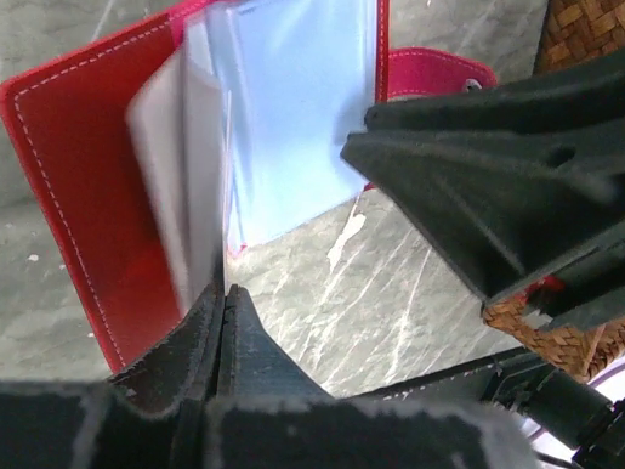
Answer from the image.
**Am I right that the point at column 270, row 455 is closer to the camera than the point at column 624, row 137, or not? True or false?**
true

**Am I right that the point at column 148, row 24 is closer to the camera than the point at column 77, row 334, or not? True or false?**
true

**Need depth of the point at column 483, row 168 from the camera. A rough figure will do. Reply in plain English.**
Measured from the camera, the point at column 483, row 168 is 18cm away.

**What distance is the point at column 96, row 355 from the camera at? A rough figure will do. Reply in plain English.**
Along the camera's viewing axis, the point at column 96, row 355 is 21cm out.

**What's the length of the vector from the point at column 624, row 137 to the point at column 148, row 24? A rough figure will do. Reply in plain English.**
From the point at column 624, row 137 to the point at column 148, row 24 it is 14cm.

**is the point at column 569, row 264 closer than 10cm to the camera
True or false?**
false

**I need the actual distance from the point at column 96, row 355 to the point at column 483, row 168, not the on-screen one. A rough figure will do. Reply in plain English.**
A straight line from the point at column 96, row 355 to the point at column 483, row 168 would be 16cm long.

